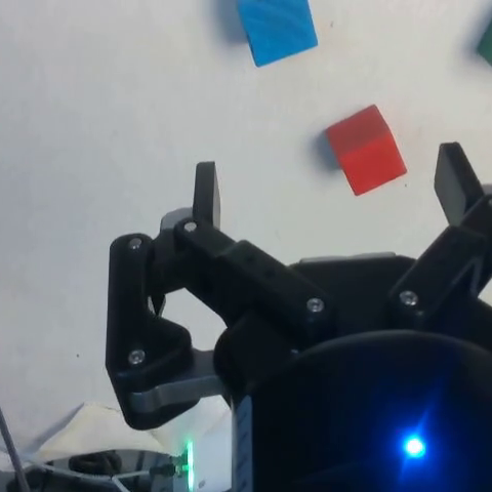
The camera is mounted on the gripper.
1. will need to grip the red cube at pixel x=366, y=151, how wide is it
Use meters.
0.051 meters
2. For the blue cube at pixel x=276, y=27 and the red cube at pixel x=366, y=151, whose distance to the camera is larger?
the red cube
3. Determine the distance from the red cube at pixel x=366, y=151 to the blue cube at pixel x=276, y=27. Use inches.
5.3 inches
